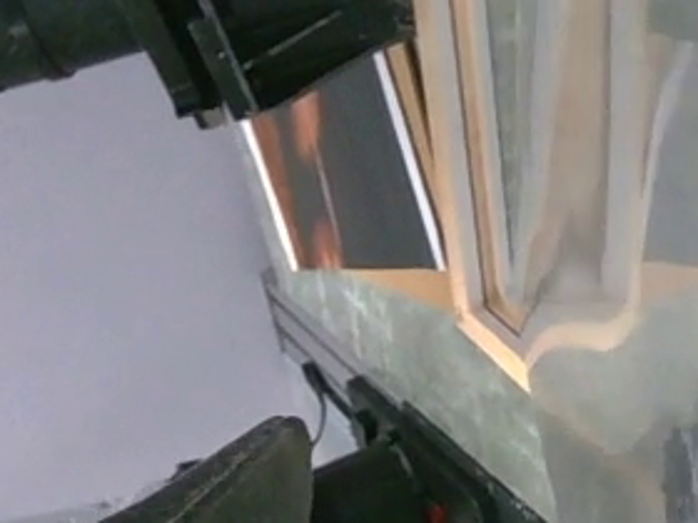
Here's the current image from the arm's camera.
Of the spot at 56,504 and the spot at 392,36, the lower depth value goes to the spot at 392,36.
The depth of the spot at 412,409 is twenty-six inches.
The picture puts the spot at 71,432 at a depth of thirty-five inches.
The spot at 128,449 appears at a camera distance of thirty-six inches.
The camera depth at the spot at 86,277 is thirty-four inches.
